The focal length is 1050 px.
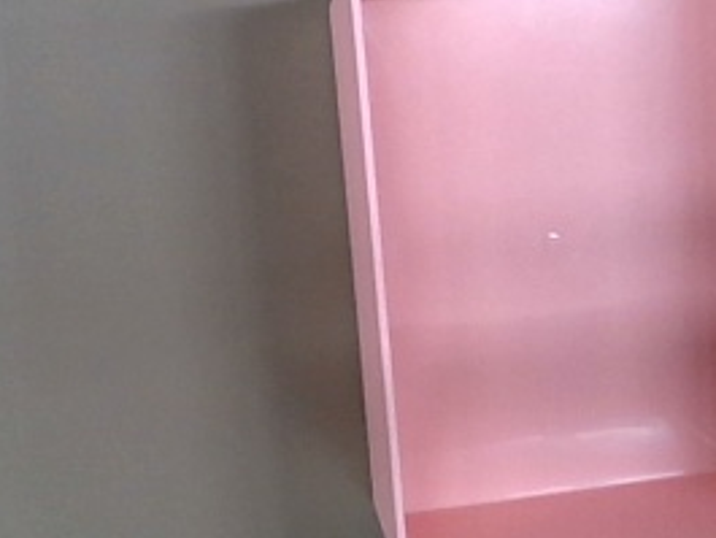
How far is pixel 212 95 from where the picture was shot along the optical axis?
0.56 m

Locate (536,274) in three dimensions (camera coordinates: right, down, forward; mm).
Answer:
(97, 2, 615)

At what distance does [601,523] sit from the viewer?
609mm

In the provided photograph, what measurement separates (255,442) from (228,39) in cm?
22.6

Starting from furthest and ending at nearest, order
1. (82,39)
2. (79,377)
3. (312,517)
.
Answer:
(312,517)
(79,377)
(82,39)

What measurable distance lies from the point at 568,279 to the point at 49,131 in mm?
301

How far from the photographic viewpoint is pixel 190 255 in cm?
57.0

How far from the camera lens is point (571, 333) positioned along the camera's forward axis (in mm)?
626

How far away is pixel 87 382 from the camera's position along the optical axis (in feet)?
1.88

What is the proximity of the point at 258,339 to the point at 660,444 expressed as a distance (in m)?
0.24

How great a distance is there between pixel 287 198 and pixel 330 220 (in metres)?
0.03

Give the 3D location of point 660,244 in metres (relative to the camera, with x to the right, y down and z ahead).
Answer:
(0.167, -0.015, 0.627)

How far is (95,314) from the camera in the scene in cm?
56.5

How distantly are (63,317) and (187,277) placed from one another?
0.07 m

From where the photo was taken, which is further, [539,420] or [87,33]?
[539,420]

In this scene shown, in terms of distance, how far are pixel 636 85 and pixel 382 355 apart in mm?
223

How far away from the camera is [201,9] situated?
545mm

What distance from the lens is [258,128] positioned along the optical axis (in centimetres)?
56.4

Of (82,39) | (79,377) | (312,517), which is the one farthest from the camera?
(312,517)

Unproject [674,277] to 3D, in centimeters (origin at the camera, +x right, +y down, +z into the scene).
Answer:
(17.5, 0.4, 63.2)

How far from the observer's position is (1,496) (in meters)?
0.57

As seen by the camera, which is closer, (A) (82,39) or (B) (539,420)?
(A) (82,39)

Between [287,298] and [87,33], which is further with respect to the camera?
[287,298]
